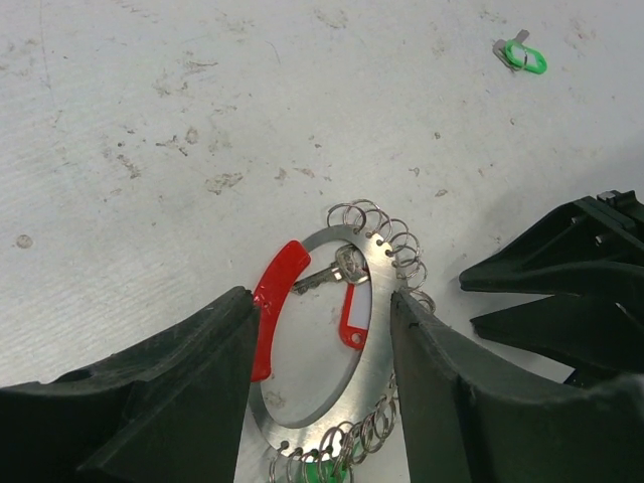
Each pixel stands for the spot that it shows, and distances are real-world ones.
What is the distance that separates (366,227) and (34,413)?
23.6cm

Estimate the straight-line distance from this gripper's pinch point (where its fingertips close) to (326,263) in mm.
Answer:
110

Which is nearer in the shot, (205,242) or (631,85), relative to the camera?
(205,242)

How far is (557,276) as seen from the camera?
21.4cm

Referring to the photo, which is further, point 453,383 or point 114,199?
point 114,199

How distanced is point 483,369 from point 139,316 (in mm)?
185

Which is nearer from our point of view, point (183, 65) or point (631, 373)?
point (631, 373)

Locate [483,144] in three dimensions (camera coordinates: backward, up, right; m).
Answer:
(-0.326, 0.073, 0.123)

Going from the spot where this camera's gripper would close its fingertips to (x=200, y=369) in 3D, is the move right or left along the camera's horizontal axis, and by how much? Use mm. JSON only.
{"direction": "left", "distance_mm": 25}

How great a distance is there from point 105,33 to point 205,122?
0.244 feet

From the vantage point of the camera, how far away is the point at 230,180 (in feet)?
0.829

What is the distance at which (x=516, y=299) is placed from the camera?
0.979ft

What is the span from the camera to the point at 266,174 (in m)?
0.261

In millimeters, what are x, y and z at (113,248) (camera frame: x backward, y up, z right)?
(-223, -3, -105)

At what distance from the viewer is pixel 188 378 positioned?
0.275ft

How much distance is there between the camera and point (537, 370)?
0.950 feet

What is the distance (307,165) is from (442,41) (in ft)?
0.547

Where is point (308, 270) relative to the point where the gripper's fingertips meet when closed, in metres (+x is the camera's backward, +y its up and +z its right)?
(-0.105, 0.002, -0.007)

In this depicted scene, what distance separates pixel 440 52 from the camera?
0.337 meters

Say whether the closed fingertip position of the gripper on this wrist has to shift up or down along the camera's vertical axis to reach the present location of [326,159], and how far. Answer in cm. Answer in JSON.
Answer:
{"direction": "up", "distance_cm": 7.1}

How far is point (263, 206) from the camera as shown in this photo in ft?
0.837

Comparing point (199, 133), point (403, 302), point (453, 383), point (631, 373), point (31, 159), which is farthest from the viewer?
point (199, 133)

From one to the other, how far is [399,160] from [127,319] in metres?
0.193

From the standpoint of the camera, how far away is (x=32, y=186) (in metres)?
0.218

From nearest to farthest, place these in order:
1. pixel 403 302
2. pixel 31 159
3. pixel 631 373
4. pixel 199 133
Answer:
pixel 403 302
pixel 631 373
pixel 31 159
pixel 199 133

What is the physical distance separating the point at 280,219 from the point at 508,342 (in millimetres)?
154

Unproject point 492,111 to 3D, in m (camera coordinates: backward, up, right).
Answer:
(-0.339, 0.103, 0.135)
